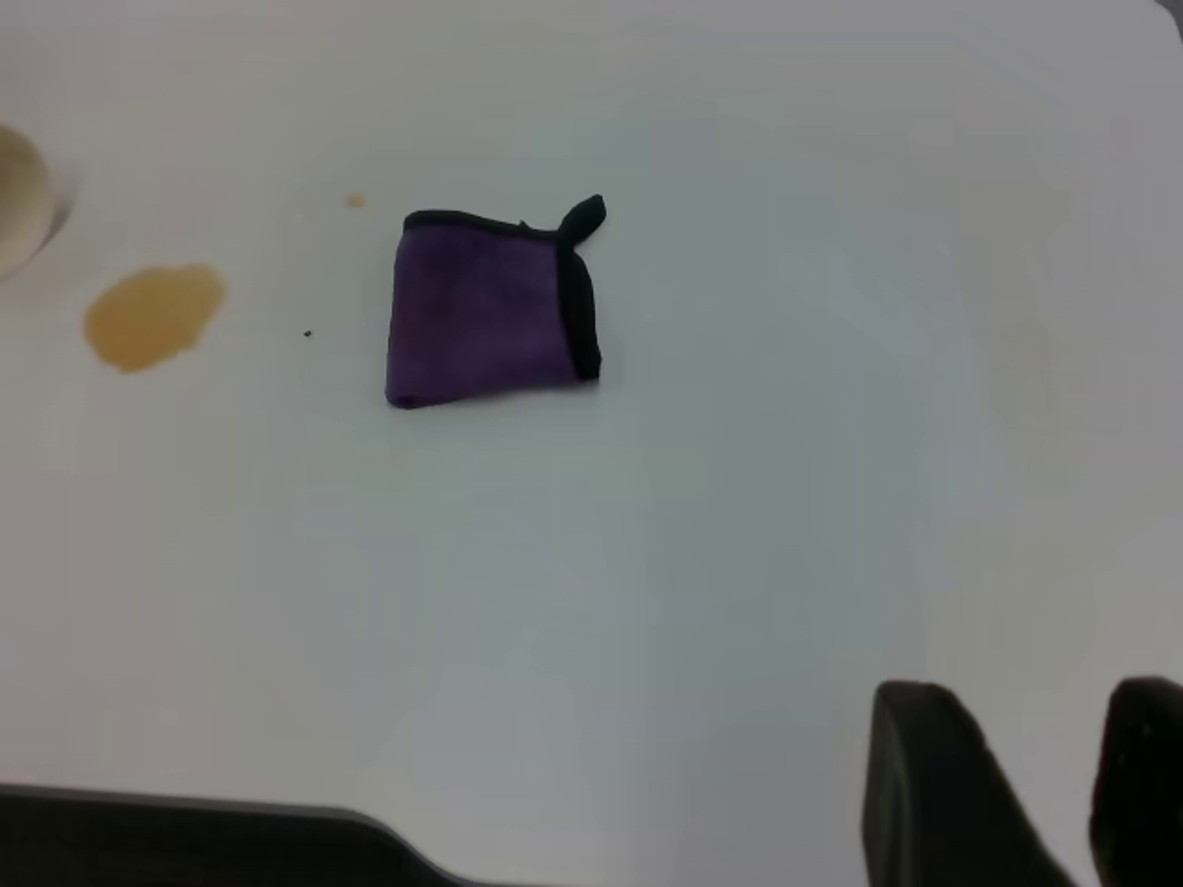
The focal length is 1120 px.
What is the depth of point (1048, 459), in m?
0.545
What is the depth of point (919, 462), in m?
0.544
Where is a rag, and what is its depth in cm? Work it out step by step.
Position in the image: (487, 335)
Edges: (392, 311), (591, 293)
Span in the image = √((591 - 392)² + (311 - 293)²) = 200 px
Actual span ≈ 10.3 cm
Depth = focal length · actual span / span in the image = 1120 · 10.3 / 200 = 57.7 cm
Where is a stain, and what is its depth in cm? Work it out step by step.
Position in the image: (152, 315)
Edges: (89, 346), (225, 279)
Span in the image = √((225 - 89)² + (346 - 279)²) = 152 px
Actual span ≈ 7.6 cm
Depth = focal length · actual span / span in the image = 1120 · 7.6 / 152 = 56.0 cm
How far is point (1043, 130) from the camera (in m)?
0.662
